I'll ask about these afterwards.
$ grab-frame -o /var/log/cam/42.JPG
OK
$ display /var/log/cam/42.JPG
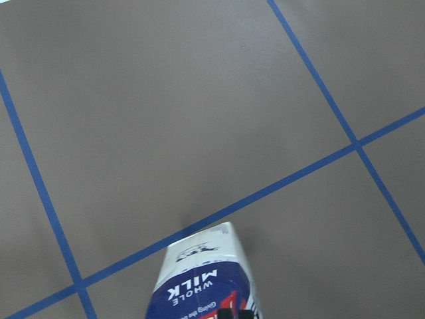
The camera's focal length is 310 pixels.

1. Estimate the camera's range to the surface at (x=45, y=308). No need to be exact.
346 millimetres.
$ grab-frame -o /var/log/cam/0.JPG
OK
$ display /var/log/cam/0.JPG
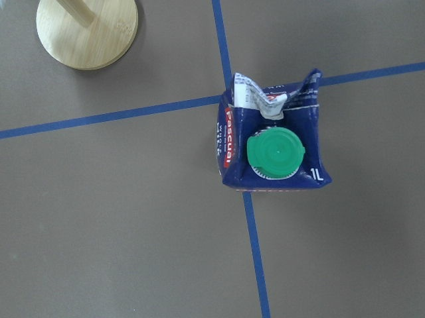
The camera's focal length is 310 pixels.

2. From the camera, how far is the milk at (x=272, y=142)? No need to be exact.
186 millimetres.
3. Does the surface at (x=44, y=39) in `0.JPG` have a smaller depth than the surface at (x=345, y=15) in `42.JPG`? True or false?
True.
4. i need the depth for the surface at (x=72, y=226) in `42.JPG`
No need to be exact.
369 millimetres.
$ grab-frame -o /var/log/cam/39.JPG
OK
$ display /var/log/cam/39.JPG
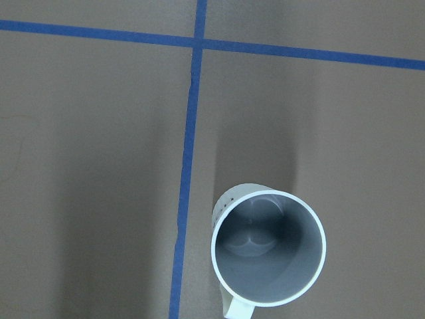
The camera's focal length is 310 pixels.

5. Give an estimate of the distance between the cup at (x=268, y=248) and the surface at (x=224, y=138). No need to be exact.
120 millimetres.
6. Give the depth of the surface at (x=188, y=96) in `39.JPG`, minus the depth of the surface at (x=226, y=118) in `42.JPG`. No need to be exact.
-110 millimetres.
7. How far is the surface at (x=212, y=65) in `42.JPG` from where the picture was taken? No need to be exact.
436 millimetres.
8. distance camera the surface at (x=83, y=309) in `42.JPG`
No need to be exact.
350 millimetres.
